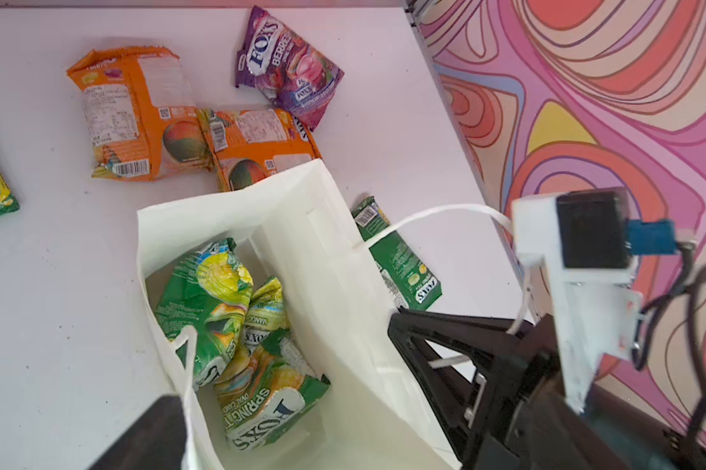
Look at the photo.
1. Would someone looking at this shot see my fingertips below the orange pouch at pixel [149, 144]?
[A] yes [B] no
A
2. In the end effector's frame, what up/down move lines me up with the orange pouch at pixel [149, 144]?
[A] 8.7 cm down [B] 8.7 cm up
A
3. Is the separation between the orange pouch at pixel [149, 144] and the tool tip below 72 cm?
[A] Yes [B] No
A
